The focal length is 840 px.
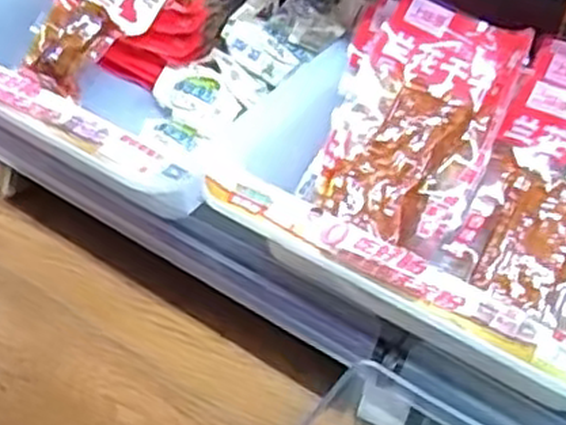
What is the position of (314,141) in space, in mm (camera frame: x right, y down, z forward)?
(19, -44, 533)

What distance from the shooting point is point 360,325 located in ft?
1.568

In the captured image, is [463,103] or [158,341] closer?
[463,103]

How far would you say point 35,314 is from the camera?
604 millimetres

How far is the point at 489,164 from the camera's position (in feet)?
1.636

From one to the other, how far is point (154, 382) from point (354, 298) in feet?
0.574

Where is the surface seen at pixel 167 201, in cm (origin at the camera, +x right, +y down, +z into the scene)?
(-7.1, -0.7, 51.2)

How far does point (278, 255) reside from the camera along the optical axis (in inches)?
19.60

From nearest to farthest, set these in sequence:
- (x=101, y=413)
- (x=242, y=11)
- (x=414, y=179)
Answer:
(x=414, y=179) < (x=101, y=413) < (x=242, y=11)

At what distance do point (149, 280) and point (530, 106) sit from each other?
30.2 cm

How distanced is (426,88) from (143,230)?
0.196 metres

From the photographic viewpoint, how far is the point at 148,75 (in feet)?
2.005

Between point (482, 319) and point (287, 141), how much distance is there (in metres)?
0.195

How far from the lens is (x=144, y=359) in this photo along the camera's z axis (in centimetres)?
58.8

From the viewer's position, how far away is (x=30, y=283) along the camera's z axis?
0.623m

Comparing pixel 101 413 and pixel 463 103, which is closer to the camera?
pixel 463 103

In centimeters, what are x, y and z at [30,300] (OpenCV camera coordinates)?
(-18.6, 6.5, 61.2)

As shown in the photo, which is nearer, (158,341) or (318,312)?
(318,312)

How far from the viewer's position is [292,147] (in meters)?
0.538

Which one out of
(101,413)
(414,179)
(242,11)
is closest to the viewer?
(414,179)

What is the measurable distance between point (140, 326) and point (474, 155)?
270mm

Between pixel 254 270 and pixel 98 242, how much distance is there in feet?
0.646

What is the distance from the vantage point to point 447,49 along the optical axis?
501 millimetres
